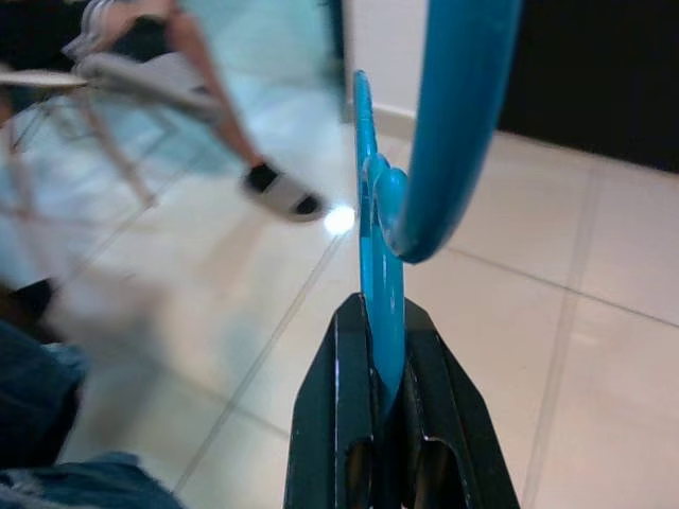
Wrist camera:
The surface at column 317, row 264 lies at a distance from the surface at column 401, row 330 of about 0.946 meters.
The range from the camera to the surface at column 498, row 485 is 0.061 meters.
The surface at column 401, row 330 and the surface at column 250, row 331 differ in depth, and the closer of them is the surface at column 401, row 330.
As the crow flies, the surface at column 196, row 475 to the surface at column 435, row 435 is 0.868 meters.
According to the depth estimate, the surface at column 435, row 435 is 0.064 meters from the camera.
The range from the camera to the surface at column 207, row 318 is 0.958 meters.
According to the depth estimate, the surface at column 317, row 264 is 1.021 meters from the camera.
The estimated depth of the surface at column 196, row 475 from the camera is 0.789 meters.
